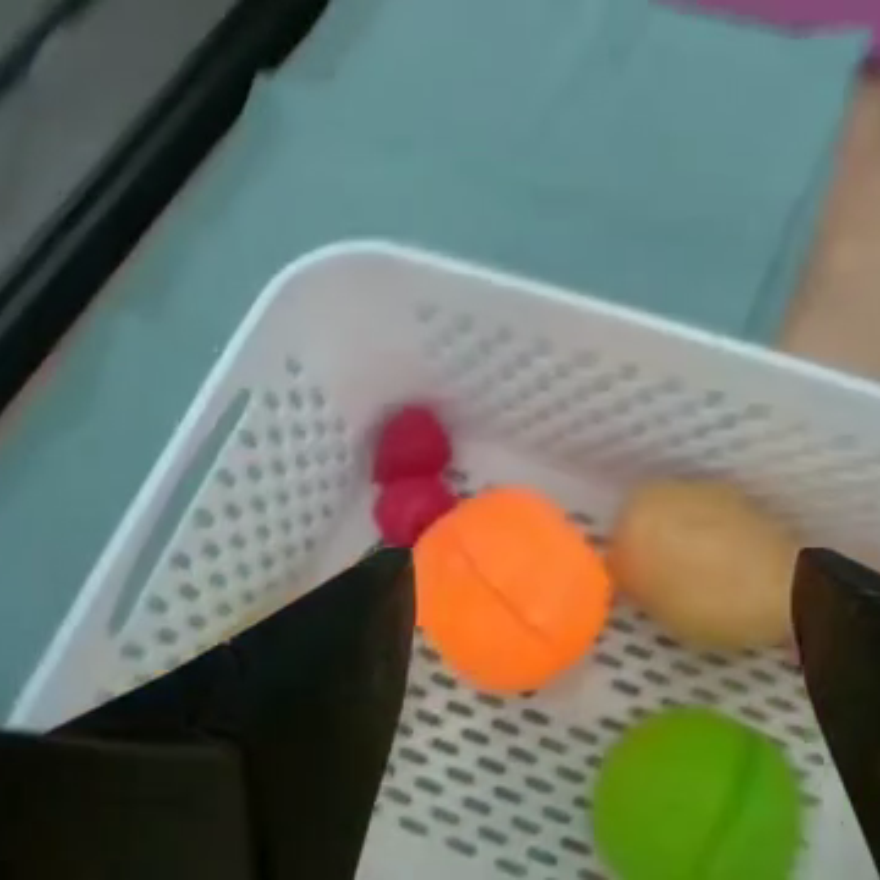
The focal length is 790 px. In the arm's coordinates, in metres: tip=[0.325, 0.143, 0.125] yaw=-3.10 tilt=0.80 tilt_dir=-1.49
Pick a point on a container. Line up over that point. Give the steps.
Container: at (556, 367)
Spot straight below the gripper: (593, 713)
Offset right in the image: about -0.009 m
Offset up in the image: about 0.079 m
Image right, in the arm's axes = (cos(yaw), sin(yaw)) = (cos(-3.10), sin(-3.10)) = (-0.999, -0.042)
Image up, in the arm's axes = (-sin(yaw), cos(yaw)) = (0.042, -0.999)
Move = offset right * image right + offset up * image up = -0.009 * (-0.999, -0.042) + 0.079 * (0.042, -0.999) = (0.012, -0.079) m
New position = tip + move = (0.325, 0.143) + (0.012, -0.079) = (0.337, 0.064) m
Length of the move = sqrt(0.012^2 + (-0.079)^2) = 0.080 m
Lined up already (within 0.02 m)? 0.080 >= 0.02, so no
